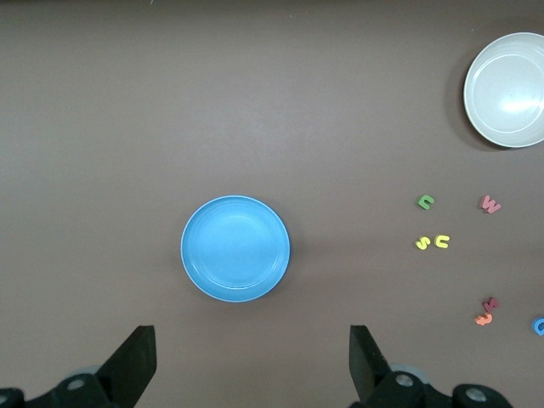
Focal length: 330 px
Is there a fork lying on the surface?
No, there's no fork.

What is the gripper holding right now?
The gripper isn't holding or touching anything that I can see.

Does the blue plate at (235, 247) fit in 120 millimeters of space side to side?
No.

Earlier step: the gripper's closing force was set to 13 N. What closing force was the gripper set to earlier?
It was set to 13 N.

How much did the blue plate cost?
The photo can't tell me what the plate cost.

